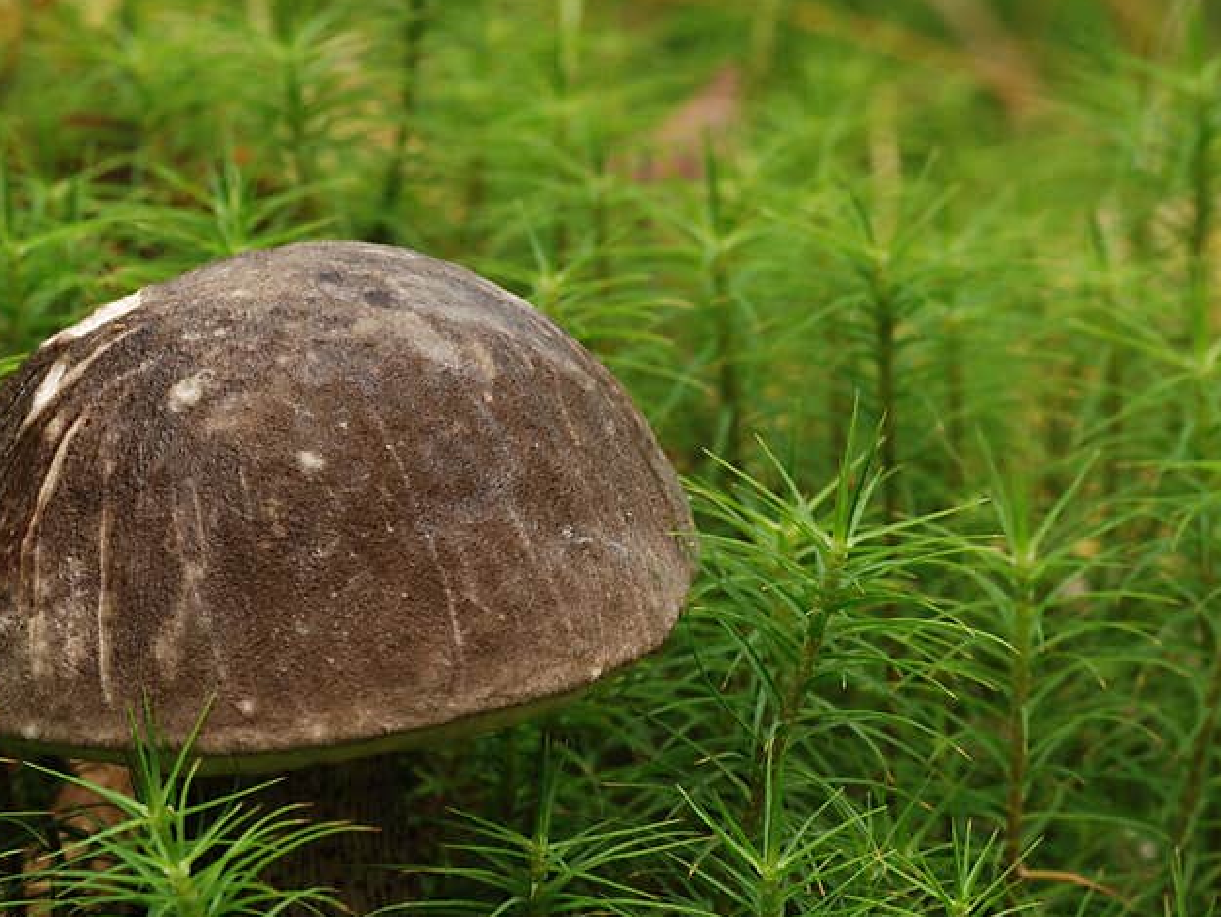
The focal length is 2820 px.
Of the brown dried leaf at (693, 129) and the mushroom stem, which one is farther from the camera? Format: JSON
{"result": "brown dried leaf"}

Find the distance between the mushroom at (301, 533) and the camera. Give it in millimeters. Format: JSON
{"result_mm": 232}

